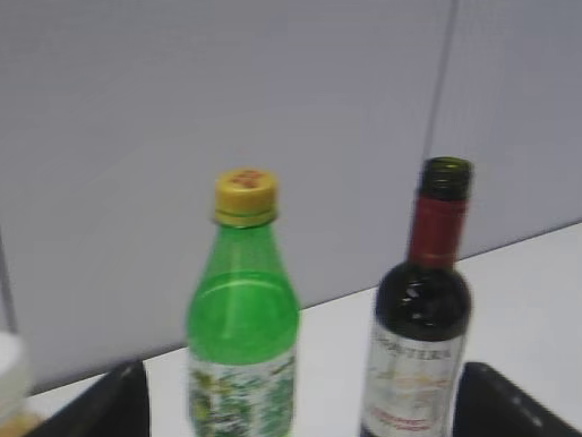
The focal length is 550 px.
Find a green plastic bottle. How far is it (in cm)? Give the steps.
Pixel: (244, 308)
Edges: (190, 356), (293, 356)
Apparent size = 293 − 190 = 103 px
Physical size ≈ 5.1 cm
Distance = focal length × physical size ÷ apparent size = 550 × 5.1 ÷ 103 = 27.2 cm
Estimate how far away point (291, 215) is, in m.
0.524
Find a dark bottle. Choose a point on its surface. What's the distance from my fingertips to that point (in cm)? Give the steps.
Where the fingertips would meet: pixel (300, 405), depth ≈ 12.0 cm
Dark bottle: pixel (421, 299), depth ≈ 31.4 cm
Ahead = object depth − fingertip depth = 31.4 − 12.0 = 19.4 cm
Right of the fingertips ≈ 7.2 cm
Down from the fingertips ≈ -0.8 cm
Straight-line distance = √(ahead² + right² + down²) = √(19.4² + 7.2² + (-0.8)²) = 20.7 cm
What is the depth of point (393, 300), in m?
0.323
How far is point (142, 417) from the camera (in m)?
0.114
